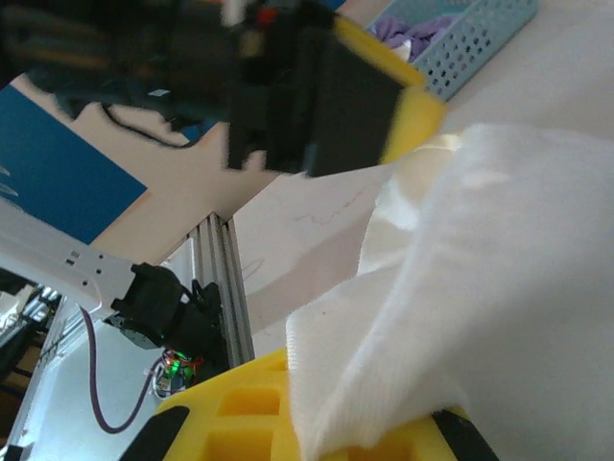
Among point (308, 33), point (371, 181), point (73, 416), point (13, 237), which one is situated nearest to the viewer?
point (308, 33)

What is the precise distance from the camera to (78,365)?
73.8 centimetres

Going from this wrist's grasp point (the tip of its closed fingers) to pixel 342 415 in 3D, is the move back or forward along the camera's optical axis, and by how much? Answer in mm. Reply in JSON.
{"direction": "back", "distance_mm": 37}

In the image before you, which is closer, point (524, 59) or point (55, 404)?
point (524, 59)

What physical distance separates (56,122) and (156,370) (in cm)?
42.5

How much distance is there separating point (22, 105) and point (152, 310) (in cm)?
41.0

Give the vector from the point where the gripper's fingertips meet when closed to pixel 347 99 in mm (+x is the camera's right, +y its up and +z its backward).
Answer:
(16, 87, -59)

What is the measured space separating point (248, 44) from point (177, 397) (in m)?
0.134

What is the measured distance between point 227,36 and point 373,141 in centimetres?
8.0

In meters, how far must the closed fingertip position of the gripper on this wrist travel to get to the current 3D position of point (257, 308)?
0.421

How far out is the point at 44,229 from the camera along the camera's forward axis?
1.290ft

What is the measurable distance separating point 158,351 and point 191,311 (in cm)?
15.5

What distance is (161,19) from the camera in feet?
0.542

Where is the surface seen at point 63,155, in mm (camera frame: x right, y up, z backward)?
(-410, 128, -635)

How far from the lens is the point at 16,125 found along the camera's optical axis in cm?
59.1

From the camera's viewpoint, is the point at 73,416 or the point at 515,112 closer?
the point at 515,112

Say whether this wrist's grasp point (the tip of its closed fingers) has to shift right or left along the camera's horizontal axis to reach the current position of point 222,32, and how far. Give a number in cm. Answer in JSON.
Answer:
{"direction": "left", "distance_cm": 3.8}

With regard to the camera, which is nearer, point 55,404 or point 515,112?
point 515,112

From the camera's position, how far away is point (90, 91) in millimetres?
177

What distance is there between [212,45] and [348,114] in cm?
6.9

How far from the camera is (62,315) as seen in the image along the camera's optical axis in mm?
968

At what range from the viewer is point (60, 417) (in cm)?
66.0

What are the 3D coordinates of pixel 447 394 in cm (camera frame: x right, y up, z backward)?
(2.5, -2.9, -6.5)

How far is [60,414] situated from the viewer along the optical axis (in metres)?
0.667

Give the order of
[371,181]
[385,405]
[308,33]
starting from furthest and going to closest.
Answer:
[371,181]
[308,33]
[385,405]

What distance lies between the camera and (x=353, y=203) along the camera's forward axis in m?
0.510

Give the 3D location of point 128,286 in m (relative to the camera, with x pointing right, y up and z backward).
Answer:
(-0.206, -0.065, -0.436)
